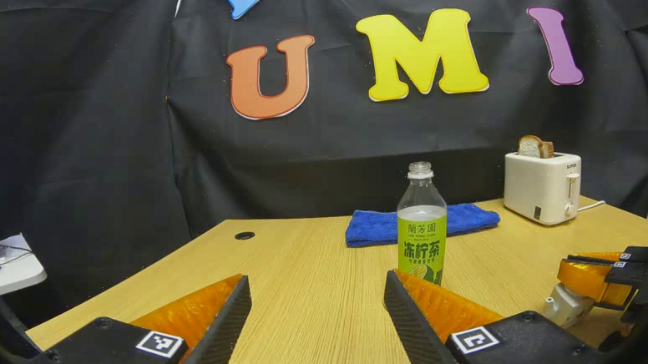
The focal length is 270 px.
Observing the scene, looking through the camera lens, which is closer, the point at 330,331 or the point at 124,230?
the point at 330,331

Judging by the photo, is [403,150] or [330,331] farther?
[403,150]

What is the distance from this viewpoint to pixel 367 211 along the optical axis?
599mm

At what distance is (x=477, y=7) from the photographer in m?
0.433

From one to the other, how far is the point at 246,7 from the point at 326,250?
2.510 ft

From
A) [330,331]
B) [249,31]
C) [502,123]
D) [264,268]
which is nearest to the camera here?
[330,331]

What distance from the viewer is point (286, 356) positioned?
0.195m

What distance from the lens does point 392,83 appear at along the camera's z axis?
53.2 cm

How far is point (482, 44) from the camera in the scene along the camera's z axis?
17.85 inches

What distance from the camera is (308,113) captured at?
582 millimetres

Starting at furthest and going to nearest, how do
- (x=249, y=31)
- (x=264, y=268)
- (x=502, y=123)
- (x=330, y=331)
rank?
(x=249, y=31), (x=502, y=123), (x=264, y=268), (x=330, y=331)

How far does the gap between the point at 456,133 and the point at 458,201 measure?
177 millimetres

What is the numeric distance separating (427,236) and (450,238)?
192mm

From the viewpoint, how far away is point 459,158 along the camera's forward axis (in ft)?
1.723

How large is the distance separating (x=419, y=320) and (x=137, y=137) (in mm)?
757

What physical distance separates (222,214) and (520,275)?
0.682 metres

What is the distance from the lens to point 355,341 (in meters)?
0.210

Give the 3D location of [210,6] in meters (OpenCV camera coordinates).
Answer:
(-0.367, -0.641, 0.612)

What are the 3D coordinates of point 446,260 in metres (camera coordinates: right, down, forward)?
(0.174, 0.128, 0.332)

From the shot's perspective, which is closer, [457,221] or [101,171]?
[457,221]

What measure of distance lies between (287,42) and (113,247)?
2.488ft

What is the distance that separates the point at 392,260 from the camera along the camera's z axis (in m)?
0.367

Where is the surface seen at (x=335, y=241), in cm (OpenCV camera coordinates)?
(2.1, 12.2, 46.2)
